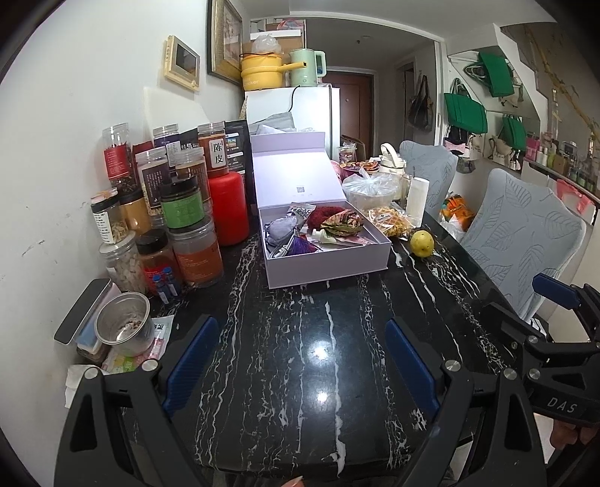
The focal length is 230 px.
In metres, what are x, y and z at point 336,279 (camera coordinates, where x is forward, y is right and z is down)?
(0.396, 0.066, 0.045)

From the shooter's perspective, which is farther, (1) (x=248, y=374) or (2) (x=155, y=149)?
(2) (x=155, y=149)

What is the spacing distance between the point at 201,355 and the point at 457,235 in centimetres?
210.0

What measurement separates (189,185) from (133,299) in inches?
7.67

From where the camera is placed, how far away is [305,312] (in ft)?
1.09

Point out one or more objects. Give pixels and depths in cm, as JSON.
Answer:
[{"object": "lavender box", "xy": [323, 259], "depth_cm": 37.1}]

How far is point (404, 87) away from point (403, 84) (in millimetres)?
49

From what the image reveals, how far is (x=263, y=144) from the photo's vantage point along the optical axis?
0.61 m

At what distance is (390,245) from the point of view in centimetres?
38.8

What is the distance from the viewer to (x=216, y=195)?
43.5cm

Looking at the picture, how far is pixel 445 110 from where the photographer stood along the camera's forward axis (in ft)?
4.76

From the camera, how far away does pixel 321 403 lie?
0.21m

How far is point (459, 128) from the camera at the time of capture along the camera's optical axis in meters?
1.46

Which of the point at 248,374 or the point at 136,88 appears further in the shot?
the point at 136,88

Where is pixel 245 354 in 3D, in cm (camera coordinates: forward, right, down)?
(27.1, -6.8, 13.0)

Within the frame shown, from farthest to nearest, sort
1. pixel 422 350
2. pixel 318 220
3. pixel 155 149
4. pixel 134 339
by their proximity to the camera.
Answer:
pixel 318 220 > pixel 155 149 > pixel 134 339 > pixel 422 350

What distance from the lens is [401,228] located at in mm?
490

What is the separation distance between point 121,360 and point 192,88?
78.0cm
